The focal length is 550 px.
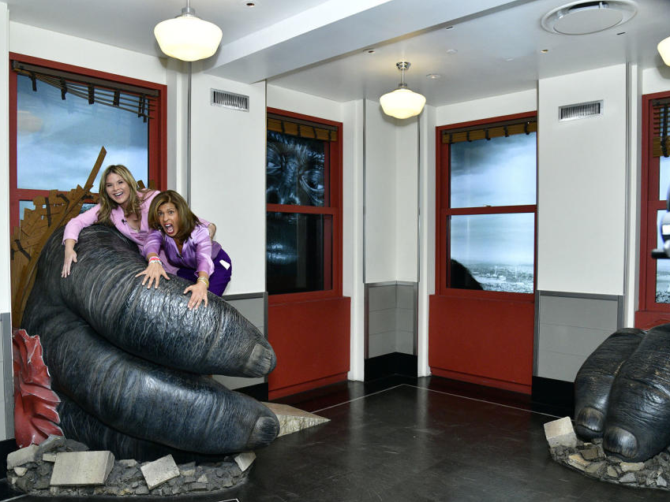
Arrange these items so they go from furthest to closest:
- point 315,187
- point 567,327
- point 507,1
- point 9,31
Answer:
point 315,187 → point 567,327 → point 9,31 → point 507,1

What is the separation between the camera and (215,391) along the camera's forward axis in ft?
10.1

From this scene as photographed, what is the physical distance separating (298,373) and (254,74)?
9.03ft

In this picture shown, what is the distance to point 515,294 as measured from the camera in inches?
217

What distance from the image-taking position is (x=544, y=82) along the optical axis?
197 inches

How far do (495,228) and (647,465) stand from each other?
2.89 m

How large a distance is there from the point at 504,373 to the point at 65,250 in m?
4.08

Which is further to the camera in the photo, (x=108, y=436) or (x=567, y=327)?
(x=567, y=327)

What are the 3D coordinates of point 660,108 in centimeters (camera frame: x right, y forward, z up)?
(270, 460, 118)

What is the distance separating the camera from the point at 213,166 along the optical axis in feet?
14.6

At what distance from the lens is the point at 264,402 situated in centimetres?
476

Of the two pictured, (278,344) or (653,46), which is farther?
(278,344)

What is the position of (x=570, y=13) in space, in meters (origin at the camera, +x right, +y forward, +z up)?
(1.49, 3.51, 1.50)

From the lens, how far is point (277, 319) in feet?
16.8

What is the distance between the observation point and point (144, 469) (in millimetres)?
3055

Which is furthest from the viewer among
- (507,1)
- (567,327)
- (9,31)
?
(567,327)

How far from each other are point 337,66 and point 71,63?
6.78 feet

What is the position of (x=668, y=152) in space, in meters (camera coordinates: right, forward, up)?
(2.73, 4.56, 0.81)

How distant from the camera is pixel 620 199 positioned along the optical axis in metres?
4.55

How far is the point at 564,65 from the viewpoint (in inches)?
182

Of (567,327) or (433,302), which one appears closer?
(567,327)

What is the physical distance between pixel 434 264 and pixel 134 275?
3784 millimetres

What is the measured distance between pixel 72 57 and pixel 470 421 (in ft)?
13.4
